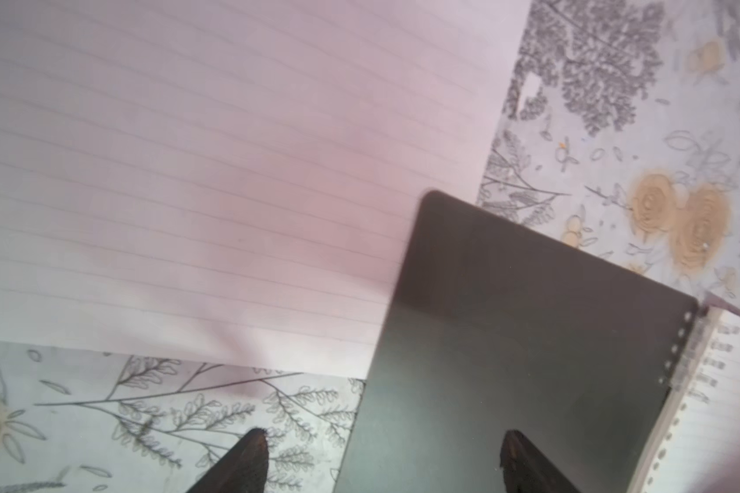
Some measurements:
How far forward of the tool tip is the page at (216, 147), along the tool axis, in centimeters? 3.4 cm
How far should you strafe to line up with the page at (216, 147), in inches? 2.1 in to the left
